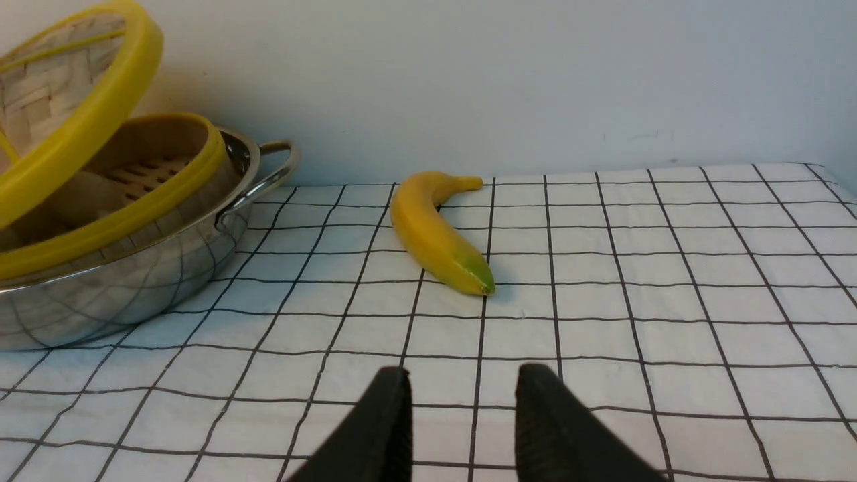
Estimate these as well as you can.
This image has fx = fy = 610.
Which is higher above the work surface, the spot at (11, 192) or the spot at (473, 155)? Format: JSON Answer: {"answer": "spot at (11, 192)"}
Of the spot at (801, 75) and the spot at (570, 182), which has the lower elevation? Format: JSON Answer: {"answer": "spot at (570, 182)"}
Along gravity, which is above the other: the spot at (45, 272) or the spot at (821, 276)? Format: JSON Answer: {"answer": "spot at (45, 272)"}
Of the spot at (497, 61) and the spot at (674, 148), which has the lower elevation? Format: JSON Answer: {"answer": "spot at (674, 148)"}
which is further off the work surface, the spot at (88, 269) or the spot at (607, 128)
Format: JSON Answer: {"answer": "spot at (88, 269)"}
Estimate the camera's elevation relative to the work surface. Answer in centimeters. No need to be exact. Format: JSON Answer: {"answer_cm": 25}
